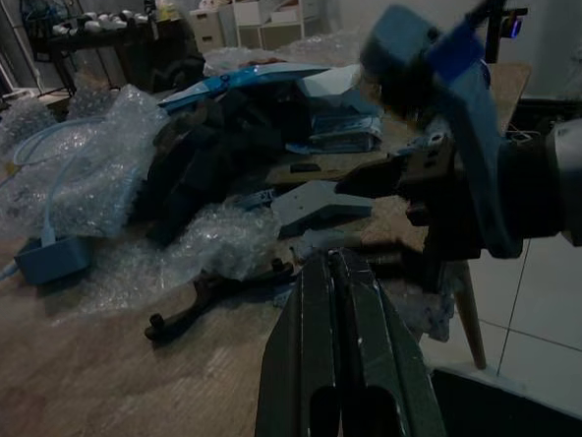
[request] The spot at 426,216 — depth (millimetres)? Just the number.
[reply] 218
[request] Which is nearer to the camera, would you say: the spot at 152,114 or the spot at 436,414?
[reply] spot at 436,414
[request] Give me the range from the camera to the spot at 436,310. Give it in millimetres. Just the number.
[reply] 216
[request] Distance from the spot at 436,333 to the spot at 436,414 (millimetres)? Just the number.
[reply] 169
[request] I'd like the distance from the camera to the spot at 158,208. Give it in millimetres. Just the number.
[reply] 321
